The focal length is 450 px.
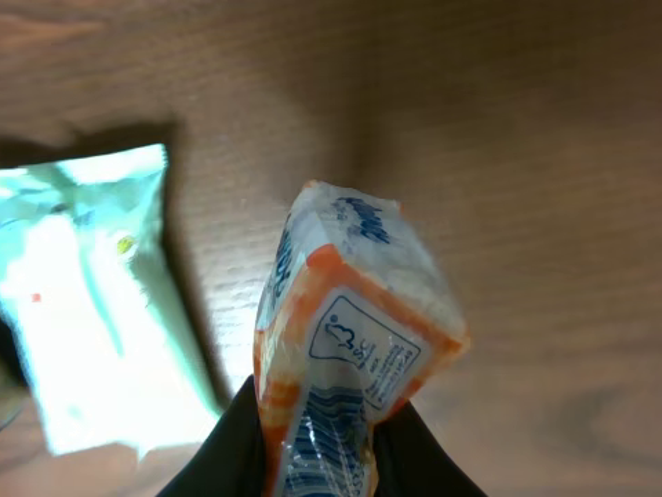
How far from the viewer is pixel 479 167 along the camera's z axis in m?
0.18

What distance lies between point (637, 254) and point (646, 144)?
0.143ft

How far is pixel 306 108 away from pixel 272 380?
0.426 feet

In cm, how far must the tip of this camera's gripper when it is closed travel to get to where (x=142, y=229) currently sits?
9.6

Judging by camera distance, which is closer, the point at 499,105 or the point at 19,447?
the point at 499,105

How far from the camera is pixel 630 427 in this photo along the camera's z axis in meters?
0.20

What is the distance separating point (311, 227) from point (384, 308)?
0.02m

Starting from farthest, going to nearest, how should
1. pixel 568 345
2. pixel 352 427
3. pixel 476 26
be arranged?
1. pixel 568 345
2. pixel 476 26
3. pixel 352 427

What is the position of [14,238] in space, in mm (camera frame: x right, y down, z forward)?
(-116, -4, 157)

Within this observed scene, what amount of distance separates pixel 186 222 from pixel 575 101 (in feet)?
0.52

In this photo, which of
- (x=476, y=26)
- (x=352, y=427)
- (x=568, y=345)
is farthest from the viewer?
(x=568, y=345)

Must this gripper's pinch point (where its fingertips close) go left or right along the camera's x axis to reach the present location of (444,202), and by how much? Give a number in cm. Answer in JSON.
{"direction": "right", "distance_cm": 5.0}

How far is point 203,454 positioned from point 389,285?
0.115 ft

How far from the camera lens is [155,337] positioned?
0.17 meters

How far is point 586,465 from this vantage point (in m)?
0.21

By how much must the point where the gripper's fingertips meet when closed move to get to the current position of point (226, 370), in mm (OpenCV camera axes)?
(-43, 21, 106)

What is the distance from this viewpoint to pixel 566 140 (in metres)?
0.17

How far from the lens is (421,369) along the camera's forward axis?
66 mm

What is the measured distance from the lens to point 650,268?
186 millimetres

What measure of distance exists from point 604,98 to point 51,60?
0.697ft

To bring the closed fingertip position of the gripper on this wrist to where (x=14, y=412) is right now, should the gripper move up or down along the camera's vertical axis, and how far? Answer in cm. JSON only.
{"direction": "down", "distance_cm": 3.5}

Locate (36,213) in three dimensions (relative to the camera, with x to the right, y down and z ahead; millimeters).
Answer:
(-107, -13, 158)

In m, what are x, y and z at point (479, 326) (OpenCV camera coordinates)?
(0.063, 0.033, 0.194)

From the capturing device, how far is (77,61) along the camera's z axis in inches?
6.66

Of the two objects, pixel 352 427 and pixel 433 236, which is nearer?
pixel 352 427

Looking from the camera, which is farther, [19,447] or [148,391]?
[19,447]

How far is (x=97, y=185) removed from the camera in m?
0.16
